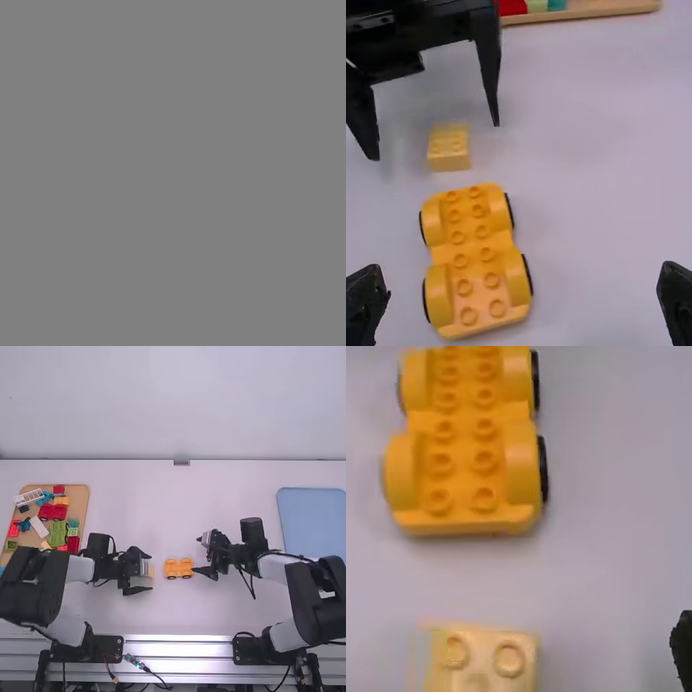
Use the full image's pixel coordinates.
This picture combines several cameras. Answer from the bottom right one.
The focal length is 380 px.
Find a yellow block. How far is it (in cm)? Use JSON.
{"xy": [480, 677], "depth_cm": 10.5}
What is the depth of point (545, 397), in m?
0.182
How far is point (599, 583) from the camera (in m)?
0.134
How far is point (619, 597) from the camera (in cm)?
13.1
